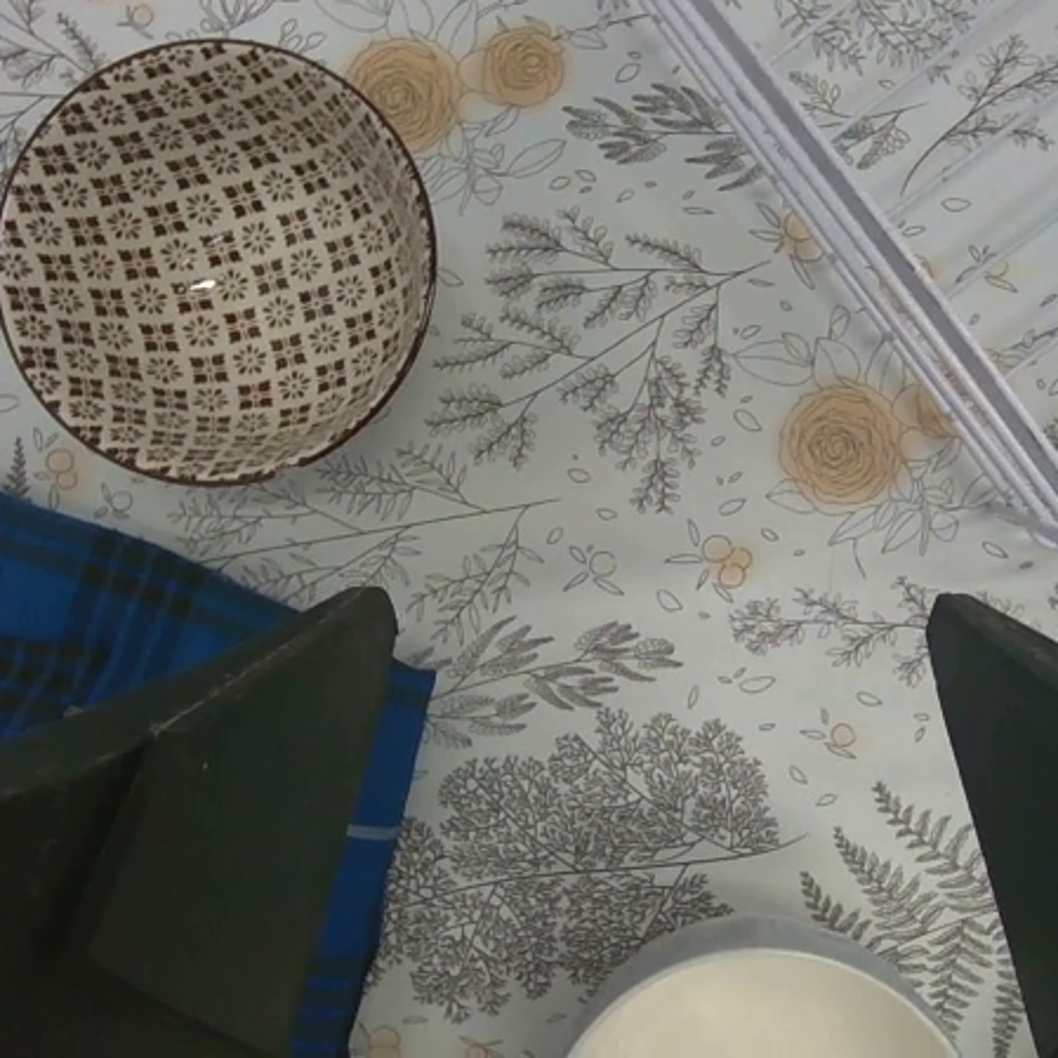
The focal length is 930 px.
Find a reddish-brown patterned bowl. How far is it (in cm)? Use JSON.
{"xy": [217, 232], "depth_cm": 28.4}
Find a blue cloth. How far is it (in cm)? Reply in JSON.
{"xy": [60, 611], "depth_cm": 28.1}
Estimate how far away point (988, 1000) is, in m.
0.29
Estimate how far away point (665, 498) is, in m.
0.30
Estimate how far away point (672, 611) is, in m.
0.30
